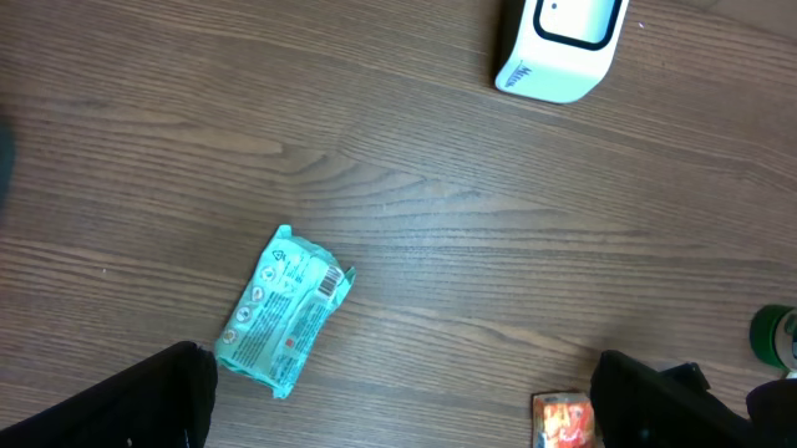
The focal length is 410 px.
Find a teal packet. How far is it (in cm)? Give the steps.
Location: (300, 284)
Endpoints: (245, 375), (320, 246)
Span in pixels = sqrt((320 - 245)^2 + (375 - 246)^2) = 149 px
True span: about 11.6 cm
Distance from the camera = focal length * true span / span in pixels = 410 * 11.6 / 149 = 31.9 cm
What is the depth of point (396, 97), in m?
0.376
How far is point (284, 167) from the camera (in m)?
0.356
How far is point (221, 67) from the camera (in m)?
0.351
